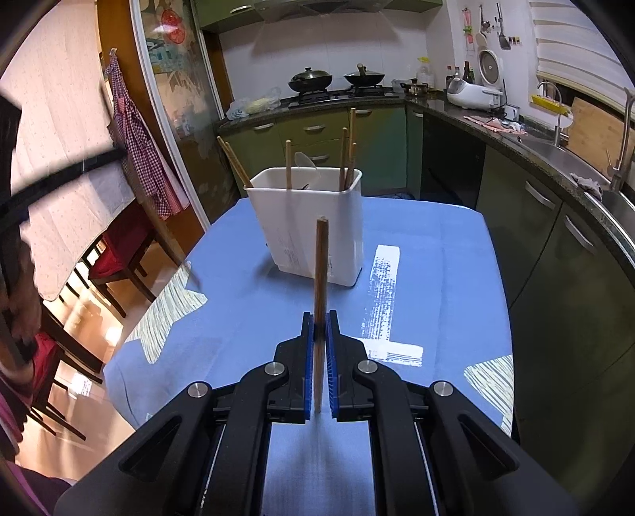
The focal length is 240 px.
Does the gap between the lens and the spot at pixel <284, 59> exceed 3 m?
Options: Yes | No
No
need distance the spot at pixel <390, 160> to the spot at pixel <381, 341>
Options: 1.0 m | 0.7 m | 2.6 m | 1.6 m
1.6 m
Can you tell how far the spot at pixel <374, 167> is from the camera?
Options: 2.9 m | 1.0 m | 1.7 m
1.7 m
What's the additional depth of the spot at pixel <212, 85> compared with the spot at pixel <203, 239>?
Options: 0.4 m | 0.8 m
0.8 m
